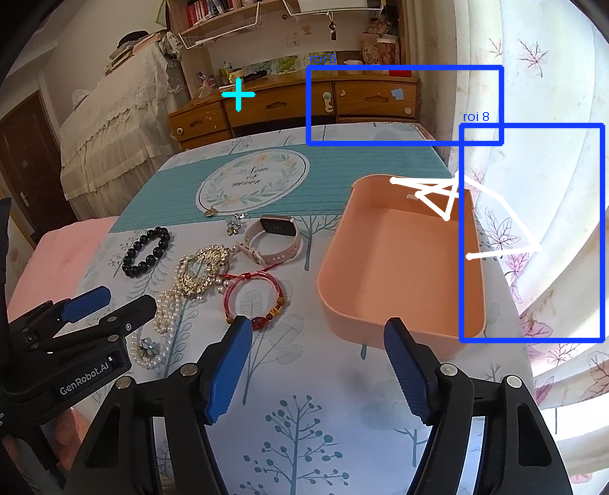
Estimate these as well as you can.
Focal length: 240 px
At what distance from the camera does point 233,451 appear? 133 millimetres
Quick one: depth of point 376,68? 916 millimetres
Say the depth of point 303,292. 227 millimetres
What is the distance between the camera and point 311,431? 140 millimetres
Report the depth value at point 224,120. 984 millimetres
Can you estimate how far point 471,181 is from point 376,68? 821 millimetres
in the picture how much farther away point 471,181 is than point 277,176 121 millimetres
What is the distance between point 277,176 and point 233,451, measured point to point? 374 millimetres
